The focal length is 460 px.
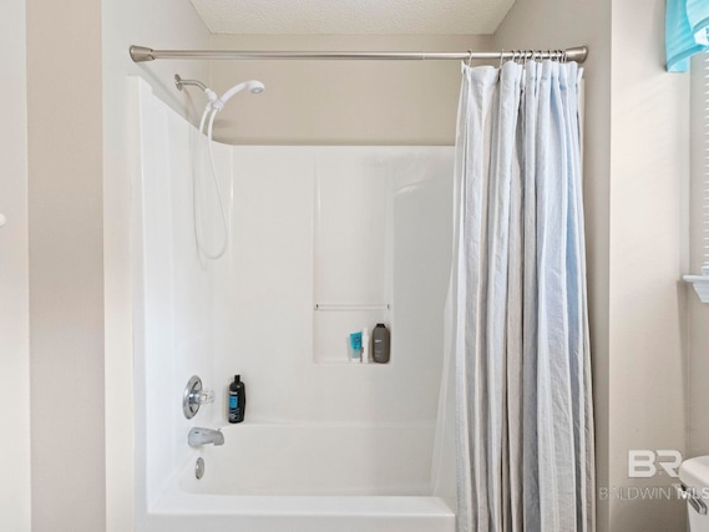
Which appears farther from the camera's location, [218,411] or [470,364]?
[218,411]

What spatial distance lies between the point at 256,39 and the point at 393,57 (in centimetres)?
122

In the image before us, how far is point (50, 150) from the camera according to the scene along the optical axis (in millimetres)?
1318

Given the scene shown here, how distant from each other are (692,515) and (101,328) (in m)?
1.62

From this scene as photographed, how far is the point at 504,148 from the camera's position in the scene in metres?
1.43

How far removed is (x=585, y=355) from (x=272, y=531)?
3.69ft

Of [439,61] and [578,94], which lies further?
[439,61]

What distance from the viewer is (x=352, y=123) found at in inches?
96.0

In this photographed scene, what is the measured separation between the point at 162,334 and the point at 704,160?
6.05 feet

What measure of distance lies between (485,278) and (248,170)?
4.60ft

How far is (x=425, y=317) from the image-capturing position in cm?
235

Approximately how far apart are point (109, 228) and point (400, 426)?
5.37 ft

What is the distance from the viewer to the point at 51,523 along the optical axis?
1344 millimetres

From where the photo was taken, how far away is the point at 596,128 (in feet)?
4.84

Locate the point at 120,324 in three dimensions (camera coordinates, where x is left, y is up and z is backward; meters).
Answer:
(0.71, -0.18, -1.40)

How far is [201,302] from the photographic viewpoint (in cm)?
213

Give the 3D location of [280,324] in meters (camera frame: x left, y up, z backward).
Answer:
(0.38, -0.30, -2.37)

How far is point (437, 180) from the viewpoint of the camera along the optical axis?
2335 millimetres

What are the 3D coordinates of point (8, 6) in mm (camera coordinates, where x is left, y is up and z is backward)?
(941, 704, -1257)

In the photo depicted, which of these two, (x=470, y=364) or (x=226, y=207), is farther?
(x=226, y=207)

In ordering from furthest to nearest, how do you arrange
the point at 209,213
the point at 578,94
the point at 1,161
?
the point at 209,213
the point at 578,94
the point at 1,161

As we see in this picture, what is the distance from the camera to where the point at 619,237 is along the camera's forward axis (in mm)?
1408

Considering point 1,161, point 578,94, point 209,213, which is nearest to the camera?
point 1,161
